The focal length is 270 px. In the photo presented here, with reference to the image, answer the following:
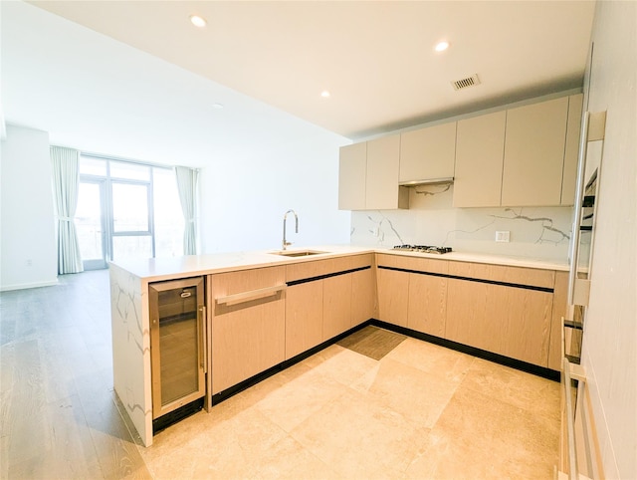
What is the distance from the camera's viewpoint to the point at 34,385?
2.00 metres

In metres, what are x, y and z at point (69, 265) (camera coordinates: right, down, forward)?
(-5.58, 0.57, 5.94)

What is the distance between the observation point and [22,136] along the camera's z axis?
183 inches

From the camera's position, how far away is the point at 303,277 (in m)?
2.32

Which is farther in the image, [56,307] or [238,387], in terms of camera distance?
[56,307]

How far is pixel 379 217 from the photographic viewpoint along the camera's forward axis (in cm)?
374

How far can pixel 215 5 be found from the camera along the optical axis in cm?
158

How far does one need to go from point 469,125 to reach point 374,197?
1.24 metres

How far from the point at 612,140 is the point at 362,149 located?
2.98 m

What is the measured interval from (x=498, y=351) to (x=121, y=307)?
9.87 feet

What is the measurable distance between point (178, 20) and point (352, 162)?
92.5 inches

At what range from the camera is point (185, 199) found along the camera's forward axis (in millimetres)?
7797

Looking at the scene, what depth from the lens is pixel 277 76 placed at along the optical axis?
2.34 meters

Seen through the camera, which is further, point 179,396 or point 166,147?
point 166,147

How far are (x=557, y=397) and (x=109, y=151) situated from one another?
327 inches

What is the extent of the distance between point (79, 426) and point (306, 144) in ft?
14.7

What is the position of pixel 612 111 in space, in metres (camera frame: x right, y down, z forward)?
(0.78, -0.34, 0.70)

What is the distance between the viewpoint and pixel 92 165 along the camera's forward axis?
632cm

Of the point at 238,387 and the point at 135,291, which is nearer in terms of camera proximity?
the point at 135,291

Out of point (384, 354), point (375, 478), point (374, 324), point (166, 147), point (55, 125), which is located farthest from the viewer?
point (166, 147)

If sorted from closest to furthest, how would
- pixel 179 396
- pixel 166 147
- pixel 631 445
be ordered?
pixel 631 445 → pixel 179 396 → pixel 166 147

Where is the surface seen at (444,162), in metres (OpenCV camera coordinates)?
(1.35, -0.83, 2.84)

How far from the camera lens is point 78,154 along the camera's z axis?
5930 millimetres
